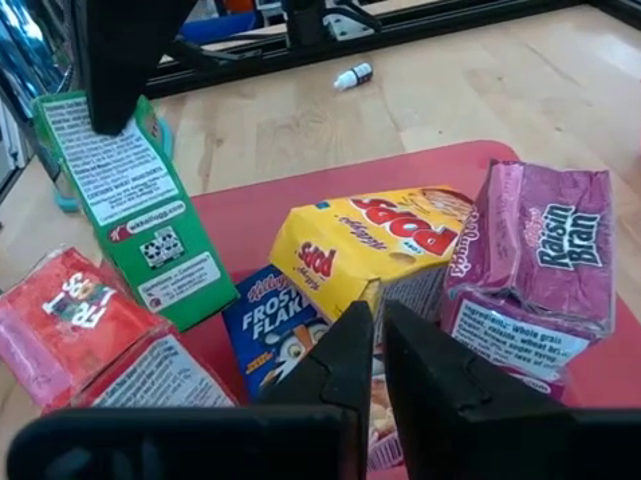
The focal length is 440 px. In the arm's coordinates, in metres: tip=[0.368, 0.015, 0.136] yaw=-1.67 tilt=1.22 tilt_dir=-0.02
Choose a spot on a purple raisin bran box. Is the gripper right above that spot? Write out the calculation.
Purple raisin bran box: pixel (537, 262)
Spot straight below the gripper: below the picture
Offset right in the picture ~ 0.050 m
Offset up in the picture ~ 0.025 m
Picture right, in the arm's axes = (cos(yaw), sin(yaw)) = (cos(-1.67), sin(-1.67)) = (-0.099, -0.995)
Picture up, in the arm's axes = (-sin(yaw), cos(yaw)) = (0.995, -0.099)
Move = offset right * picture right + offset up * picture up = 0.050 * (-0.099, -0.995) + 0.025 * (0.995, -0.099) = (0.020, -0.052) m
Goal = tip + move = (0.368, 0.015) + (0.020, -0.052) = (0.388, -0.037) m
Length of the move = sqrt(0.020**2 + (-0.052)**2) = 0.056 m
Lined up (within 0.02 m)? 0.056 >= 0.02, so no
